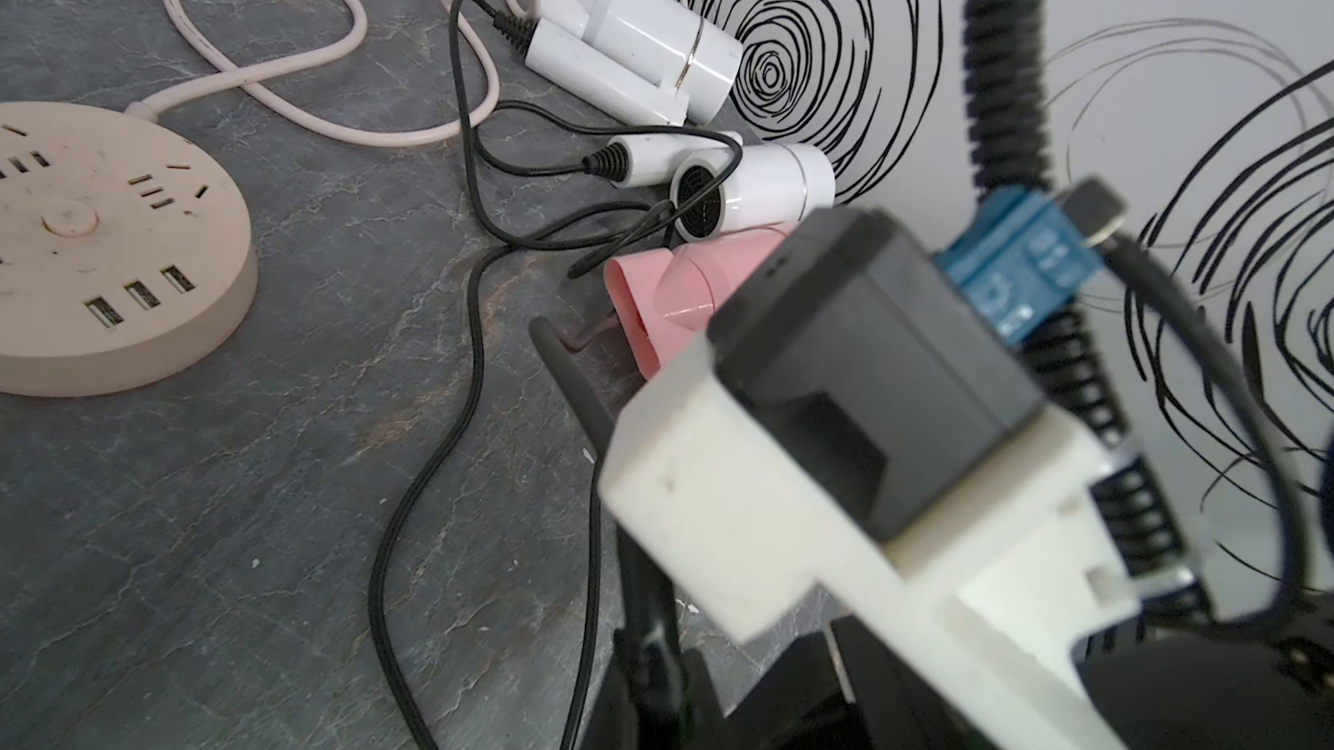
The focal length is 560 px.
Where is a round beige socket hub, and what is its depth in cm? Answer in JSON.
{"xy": [58, 258], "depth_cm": 19.8}
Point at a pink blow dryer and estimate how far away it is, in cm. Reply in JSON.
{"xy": [666, 287], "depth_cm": 30.9}
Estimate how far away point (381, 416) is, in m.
0.254
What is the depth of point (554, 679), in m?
0.239
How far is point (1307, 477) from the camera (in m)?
0.414
